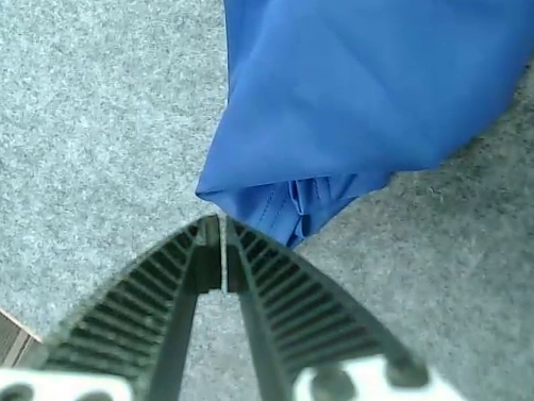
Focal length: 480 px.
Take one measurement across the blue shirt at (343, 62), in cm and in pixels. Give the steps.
True size ≈ 13.2 cm
Opposite edges: (228, 48), (516, 84)
Apparent size = √((516 − 228)² + (84 − 48)²) = 290 px
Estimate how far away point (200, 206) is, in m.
0.271
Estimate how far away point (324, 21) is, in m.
0.196
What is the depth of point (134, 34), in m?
0.288
